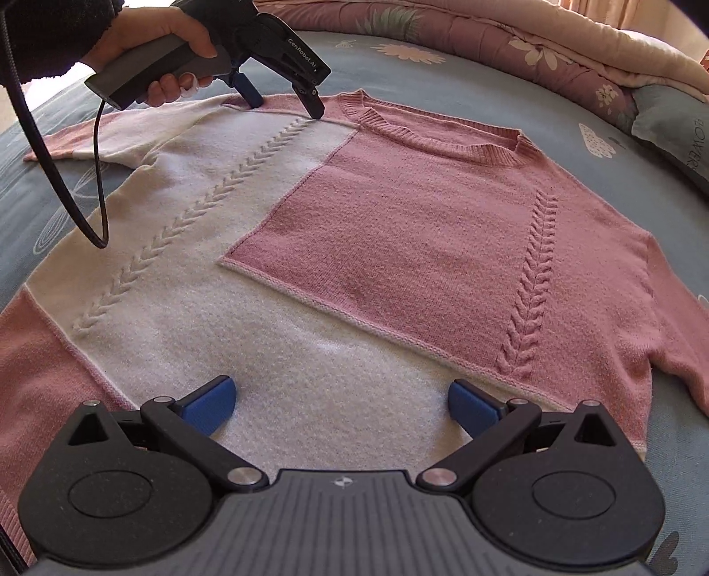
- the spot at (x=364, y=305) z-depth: 18 cm
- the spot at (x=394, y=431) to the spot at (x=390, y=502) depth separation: 9 cm
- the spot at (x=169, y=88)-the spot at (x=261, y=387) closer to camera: the spot at (x=261, y=387)
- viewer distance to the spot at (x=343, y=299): 18 cm
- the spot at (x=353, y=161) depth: 25 cm
